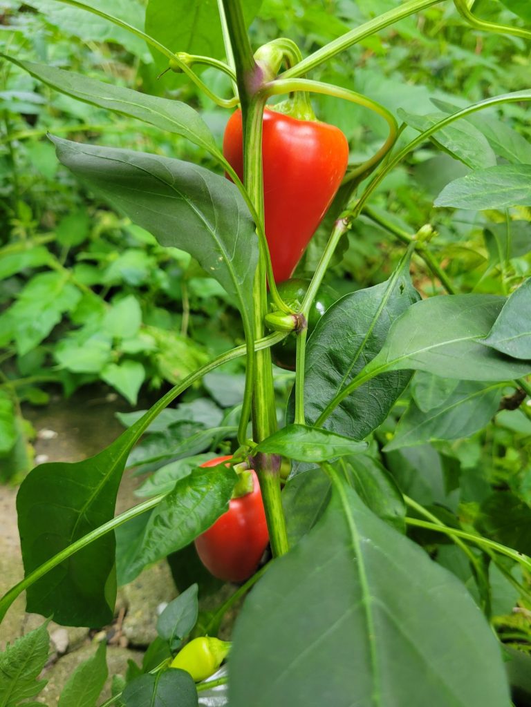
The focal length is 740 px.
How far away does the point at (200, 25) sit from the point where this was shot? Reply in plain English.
Maybe 44 cm.
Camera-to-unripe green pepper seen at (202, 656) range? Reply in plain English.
The unripe green pepper seen at (202, 656) sits about 39 cm away.
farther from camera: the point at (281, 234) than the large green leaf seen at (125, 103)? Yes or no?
Yes.
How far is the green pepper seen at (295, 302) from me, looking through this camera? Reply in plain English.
Looks like 41 cm.
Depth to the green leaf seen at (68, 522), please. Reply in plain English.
The camera is 37 cm from the green leaf seen at (68, 522).
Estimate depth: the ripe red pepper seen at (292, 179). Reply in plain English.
It's about 41 cm away.
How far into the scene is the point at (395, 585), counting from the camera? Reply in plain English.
Somewhere near 27 cm.
